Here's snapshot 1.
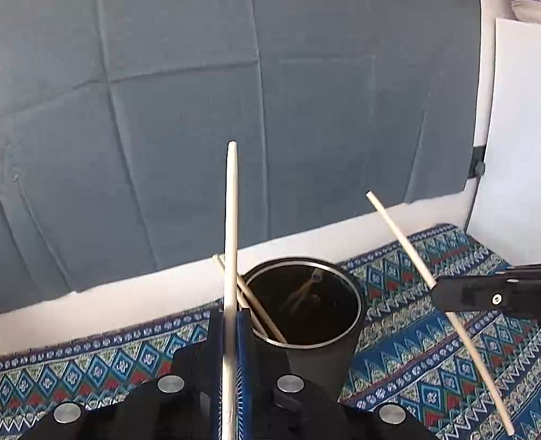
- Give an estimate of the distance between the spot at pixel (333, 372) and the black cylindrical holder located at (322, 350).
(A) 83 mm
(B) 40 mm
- B
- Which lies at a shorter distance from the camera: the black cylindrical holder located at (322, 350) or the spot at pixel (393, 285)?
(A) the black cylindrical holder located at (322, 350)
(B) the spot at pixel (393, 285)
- A
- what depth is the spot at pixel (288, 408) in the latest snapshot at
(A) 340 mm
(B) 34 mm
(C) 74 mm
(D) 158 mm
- C
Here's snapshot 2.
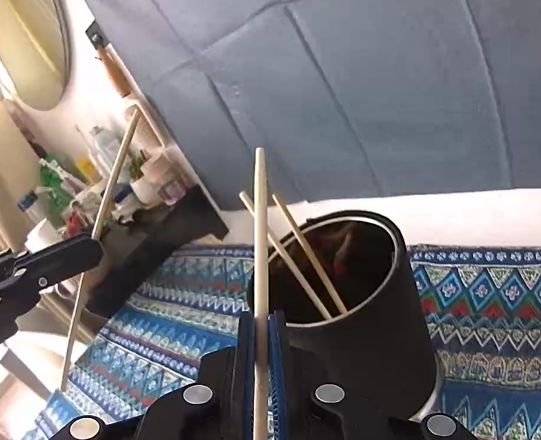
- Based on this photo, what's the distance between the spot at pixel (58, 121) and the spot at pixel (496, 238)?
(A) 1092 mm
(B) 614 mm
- A
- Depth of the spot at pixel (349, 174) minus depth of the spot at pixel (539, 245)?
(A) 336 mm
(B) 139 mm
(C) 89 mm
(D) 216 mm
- D
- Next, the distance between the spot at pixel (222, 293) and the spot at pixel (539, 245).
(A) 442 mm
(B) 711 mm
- A
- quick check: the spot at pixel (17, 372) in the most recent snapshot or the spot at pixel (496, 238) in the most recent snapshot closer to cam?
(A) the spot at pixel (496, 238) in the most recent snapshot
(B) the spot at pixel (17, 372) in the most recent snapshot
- A
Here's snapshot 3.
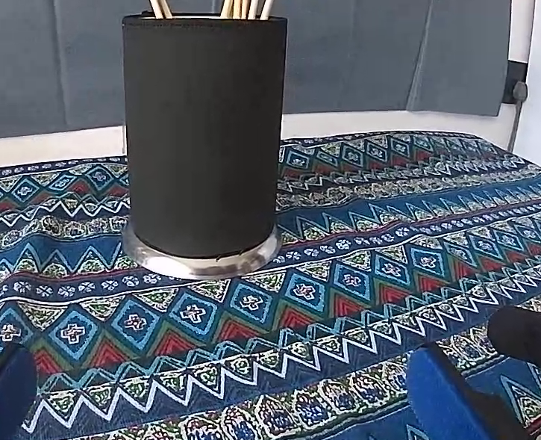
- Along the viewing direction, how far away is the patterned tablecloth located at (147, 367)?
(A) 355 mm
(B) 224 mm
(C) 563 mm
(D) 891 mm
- B
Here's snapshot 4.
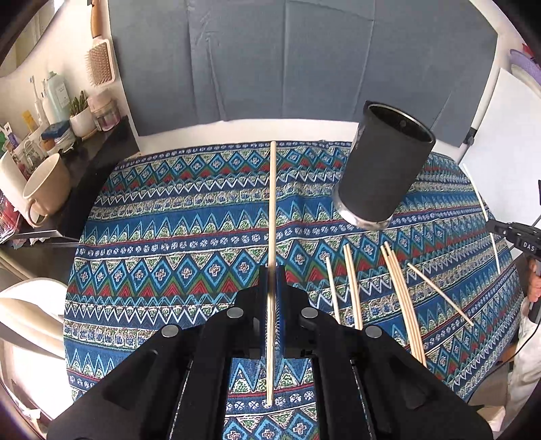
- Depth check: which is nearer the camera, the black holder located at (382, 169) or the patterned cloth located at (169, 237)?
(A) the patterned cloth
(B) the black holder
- B
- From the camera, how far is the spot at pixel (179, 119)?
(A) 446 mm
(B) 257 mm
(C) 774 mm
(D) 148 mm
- A
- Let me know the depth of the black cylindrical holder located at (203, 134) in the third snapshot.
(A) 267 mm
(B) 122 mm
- A
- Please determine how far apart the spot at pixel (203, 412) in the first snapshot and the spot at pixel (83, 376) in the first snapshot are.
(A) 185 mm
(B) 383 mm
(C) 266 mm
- B
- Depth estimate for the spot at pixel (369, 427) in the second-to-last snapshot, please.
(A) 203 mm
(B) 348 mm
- A
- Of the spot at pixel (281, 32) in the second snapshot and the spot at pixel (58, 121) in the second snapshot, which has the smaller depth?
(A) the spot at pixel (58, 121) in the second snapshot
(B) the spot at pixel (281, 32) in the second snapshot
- B
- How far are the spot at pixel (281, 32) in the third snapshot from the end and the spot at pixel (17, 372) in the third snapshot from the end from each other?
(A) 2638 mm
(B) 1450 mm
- B
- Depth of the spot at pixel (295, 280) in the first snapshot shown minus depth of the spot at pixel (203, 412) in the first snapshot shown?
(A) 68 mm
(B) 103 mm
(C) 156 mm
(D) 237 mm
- D
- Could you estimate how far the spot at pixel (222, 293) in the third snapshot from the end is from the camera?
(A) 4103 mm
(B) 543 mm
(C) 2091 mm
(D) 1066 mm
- B
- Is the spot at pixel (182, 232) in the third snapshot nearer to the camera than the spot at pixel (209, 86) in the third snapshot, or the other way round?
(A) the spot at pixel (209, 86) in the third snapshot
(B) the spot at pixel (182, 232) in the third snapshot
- A
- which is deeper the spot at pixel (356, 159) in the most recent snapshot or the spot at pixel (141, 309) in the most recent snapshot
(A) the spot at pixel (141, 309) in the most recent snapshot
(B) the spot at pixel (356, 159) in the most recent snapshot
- B
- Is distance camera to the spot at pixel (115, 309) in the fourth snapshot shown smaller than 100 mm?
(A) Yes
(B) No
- B
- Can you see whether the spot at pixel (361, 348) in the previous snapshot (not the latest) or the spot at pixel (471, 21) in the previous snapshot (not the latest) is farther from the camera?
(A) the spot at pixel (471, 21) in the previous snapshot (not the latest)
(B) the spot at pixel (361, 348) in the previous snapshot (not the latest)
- A
